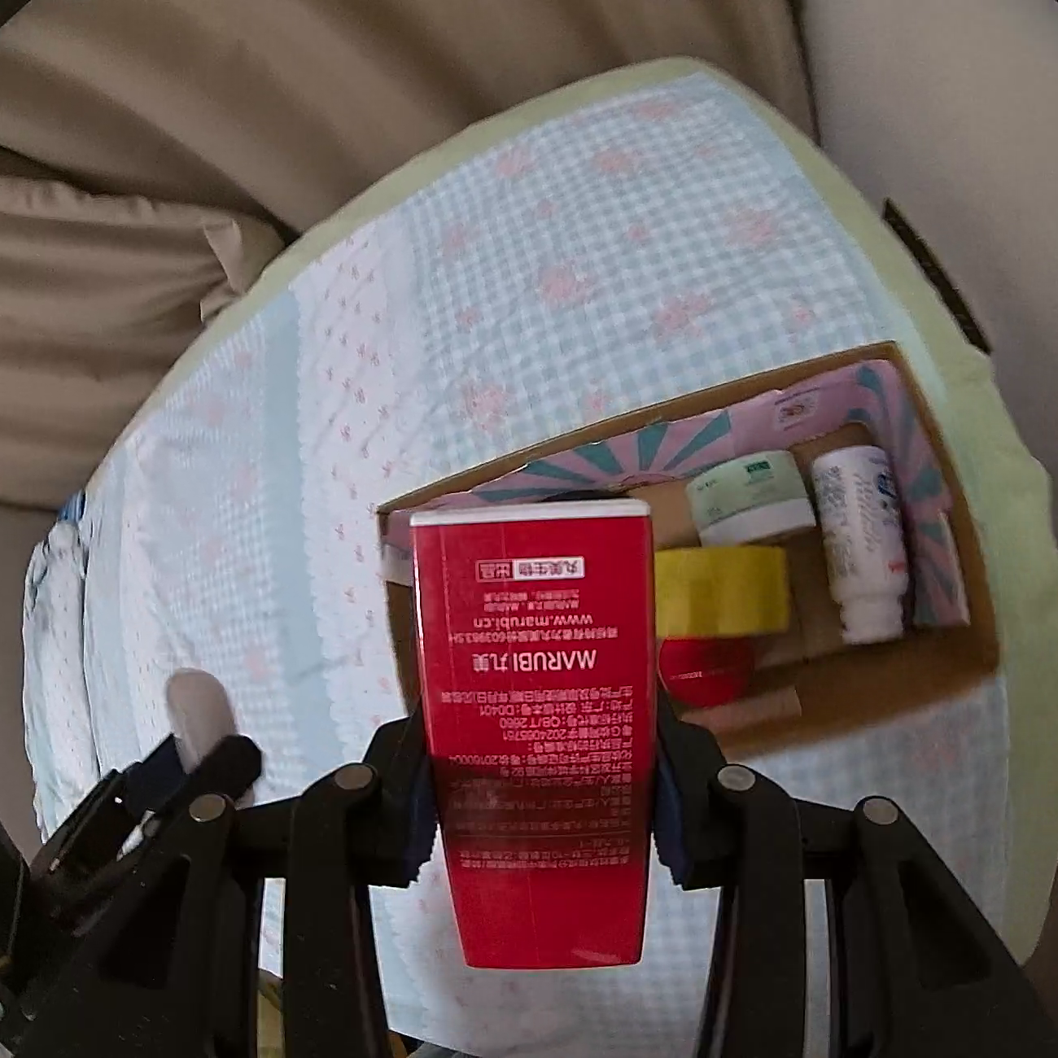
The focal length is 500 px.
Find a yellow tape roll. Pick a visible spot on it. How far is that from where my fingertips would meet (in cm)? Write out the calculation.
Where the fingertips would meet: pixel (544, 693), depth ≈ 12.9 cm
Yellow tape roll: pixel (709, 589), depth ≈ 22.5 cm
Forward = object depth − fingertip depth = 22.5 − 12.9 = 9.6 cm
Right of the fingertips ≈ 7.8 cm
Down from the fingertips ≈ -2.1 cm
Distance = √(forward² + right² + down²) = √(9.6² + 7.8² + (-2.1)²) = 12.5 cm
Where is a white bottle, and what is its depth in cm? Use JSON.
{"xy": [854, 483], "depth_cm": 22.9}
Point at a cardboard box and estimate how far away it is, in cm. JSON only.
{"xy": [845, 688], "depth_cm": 21.2}
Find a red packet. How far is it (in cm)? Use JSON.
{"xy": [532, 601], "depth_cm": 8.4}
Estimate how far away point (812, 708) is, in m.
0.207
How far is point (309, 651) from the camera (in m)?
0.456
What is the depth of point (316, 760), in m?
0.440
